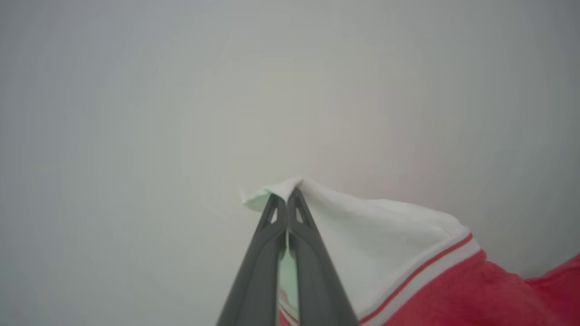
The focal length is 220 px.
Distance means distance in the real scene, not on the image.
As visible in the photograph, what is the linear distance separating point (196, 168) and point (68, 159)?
157 millimetres

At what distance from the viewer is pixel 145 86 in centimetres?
26.6

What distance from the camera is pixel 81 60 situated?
0.833 ft

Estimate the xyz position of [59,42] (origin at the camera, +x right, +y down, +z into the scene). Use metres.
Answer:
(-0.278, -0.137, 0.249)

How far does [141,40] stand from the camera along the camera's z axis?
0.261 metres

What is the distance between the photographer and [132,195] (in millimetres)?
273

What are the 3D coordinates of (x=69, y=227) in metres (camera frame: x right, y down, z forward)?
(-0.276, 0.091, 0.263)

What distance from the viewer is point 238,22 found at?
10.72 inches

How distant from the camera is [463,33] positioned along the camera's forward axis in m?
0.292

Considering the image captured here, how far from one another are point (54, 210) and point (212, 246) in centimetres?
20.2

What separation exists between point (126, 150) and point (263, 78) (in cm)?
19.4

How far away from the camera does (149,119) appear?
27.2cm

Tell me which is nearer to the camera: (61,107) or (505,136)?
(61,107)

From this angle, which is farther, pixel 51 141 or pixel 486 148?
pixel 486 148

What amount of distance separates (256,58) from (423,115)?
23.2 cm

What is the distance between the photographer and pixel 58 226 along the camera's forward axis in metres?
0.262

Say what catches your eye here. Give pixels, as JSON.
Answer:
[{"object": "garment", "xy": [407, 244]}]
